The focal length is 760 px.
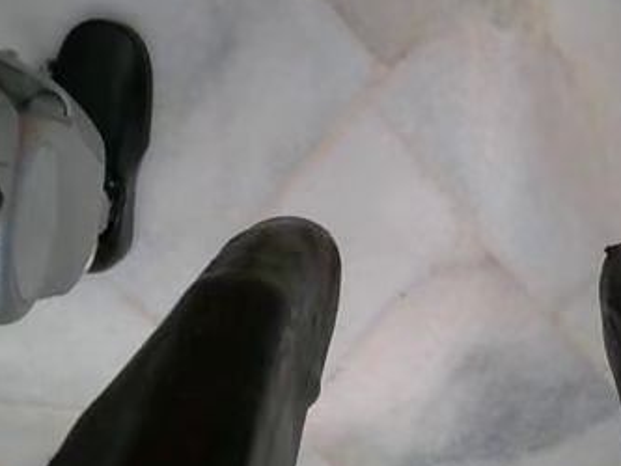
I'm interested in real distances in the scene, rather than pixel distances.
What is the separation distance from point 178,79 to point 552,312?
0.410m

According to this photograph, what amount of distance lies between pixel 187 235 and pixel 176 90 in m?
0.126

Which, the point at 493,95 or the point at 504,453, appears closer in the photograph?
the point at 493,95

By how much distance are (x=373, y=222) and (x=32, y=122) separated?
0.413 m

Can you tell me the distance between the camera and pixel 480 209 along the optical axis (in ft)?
2.244

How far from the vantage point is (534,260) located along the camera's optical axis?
70.1 cm

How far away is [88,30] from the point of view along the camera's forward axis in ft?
1.996

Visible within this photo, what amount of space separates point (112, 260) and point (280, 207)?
0.147 metres

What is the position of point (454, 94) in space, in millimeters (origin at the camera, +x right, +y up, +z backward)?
(126, 122, -651)

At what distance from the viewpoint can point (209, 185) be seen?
26.05 inches

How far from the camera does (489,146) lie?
0.667m

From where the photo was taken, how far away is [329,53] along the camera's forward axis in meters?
0.635

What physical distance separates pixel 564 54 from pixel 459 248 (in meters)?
0.200

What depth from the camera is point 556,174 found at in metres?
0.678

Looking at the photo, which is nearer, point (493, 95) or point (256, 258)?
point (256, 258)

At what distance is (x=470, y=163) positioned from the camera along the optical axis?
671mm

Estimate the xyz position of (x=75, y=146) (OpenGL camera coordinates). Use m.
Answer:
(-0.115, 0.043, -0.390)

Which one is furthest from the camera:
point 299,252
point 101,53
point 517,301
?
point 517,301

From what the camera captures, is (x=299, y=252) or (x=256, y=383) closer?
(x=256, y=383)

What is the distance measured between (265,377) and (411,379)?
2.239 ft

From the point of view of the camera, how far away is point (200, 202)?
26.21 inches

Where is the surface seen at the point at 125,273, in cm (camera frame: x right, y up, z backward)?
(-15.9, -3.4, -68.2)

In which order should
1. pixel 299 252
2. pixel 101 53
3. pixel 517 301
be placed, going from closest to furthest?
1. pixel 299 252
2. pixel 101 53
3. pixel 517 301
